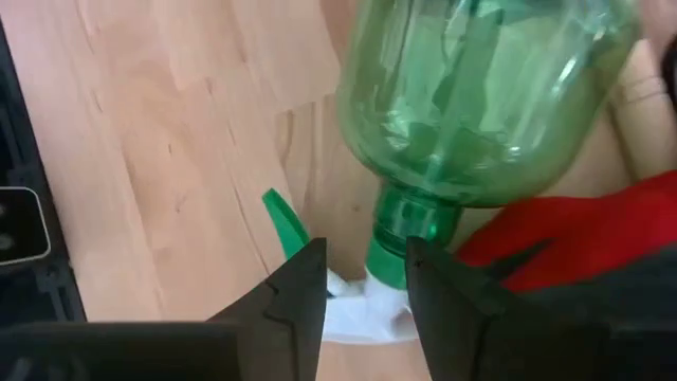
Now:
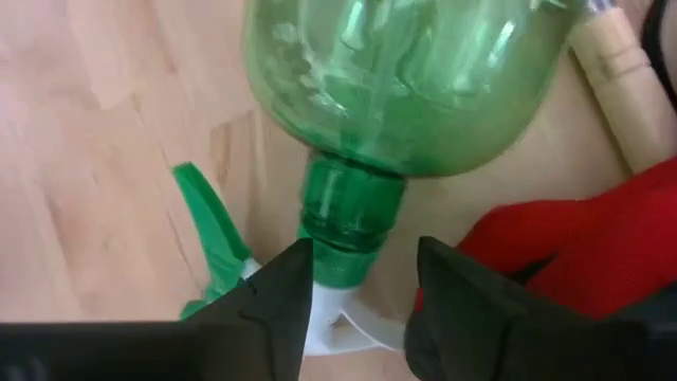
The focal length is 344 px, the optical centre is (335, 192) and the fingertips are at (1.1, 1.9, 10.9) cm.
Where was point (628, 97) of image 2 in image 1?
[642, 119]
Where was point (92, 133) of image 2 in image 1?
[168, 109]
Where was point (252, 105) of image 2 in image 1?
[314, 97]
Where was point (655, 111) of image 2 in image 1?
[663, 131]
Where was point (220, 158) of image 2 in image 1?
[283, 140]
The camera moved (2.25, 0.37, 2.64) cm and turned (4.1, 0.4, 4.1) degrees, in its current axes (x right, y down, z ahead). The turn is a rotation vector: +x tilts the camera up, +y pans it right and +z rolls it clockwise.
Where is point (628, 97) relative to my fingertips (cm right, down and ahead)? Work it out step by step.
In image 1: (642, 119)
Lens distortion: small
With the camera's turn undone = (642, 119) rotated by (-4.1, -0.4, -4.1) degrees = (628, 124)
Shift in y = 124 - 97 = 27 px
Pixels from centre = 124 - 192 = -68 px
Depth = (focal length × move down - pixels from centre × move ahead) / shift = (344 × 0.37 - (-68) × 2.64) / 27 = (127.28 - (-179.52)) / 27 = 306.8 / 27 = 11.4 cm
Right of the camera = (x - centre x) × depth / focal length = (628 - 335) × 11.4 / 344 = 9.7 cm
Down from the camera = (y - centre y) × depth / focal length = (97 - 192) × 11.4 / 344 = -3.1 cm
Offset = (right, down, depth) - fingertips = (9.7, -3.1, 11.4) - (1.1, 1.9, 10.9) = (8.6, -5.0, 0.5) cm
Between the fingers? no
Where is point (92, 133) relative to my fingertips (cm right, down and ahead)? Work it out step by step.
In image 1: (168, 109)
Lens distortion: small
With the camera's turn undone = (168, 109) rotated by (-4.1, -0.4, -4.1) degrees = (163, 146)
Shift in x = 163 - 92 = 71 px
Pixels from centre = 163 - 335 = -172 px
Depth = (focal length × move right - pixels from centre × move ahead) / shift = (344 × 2.25 - (-172) × 2.64) / 71 = (774 - (-454.08)) / 71 = 1228.08 / 71 = 17.3 cm
Right of the camera ≈ -12.4 cm
Down from the camera ≈ -3.0 cm
Offset = (right, down, depth) - fingertips = (-12.4, -3.0, 17.3) - (1.1, 1.9, 10.9) = (-13.5, -4.9, 6.4) cm
Between the fingers? no
